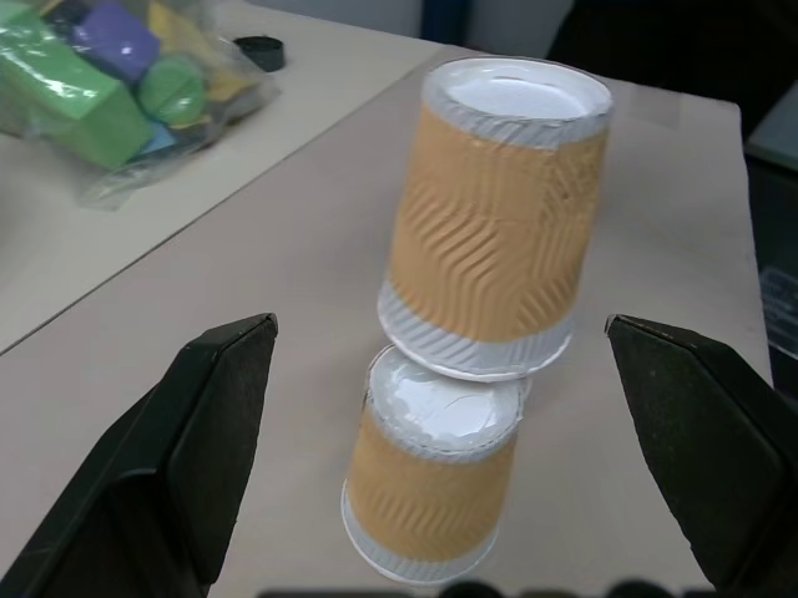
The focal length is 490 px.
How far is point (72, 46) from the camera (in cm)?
35.4
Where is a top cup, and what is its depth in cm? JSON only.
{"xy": [494, 218], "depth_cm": 12.0}
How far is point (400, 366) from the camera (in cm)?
16.2
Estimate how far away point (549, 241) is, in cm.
12.3
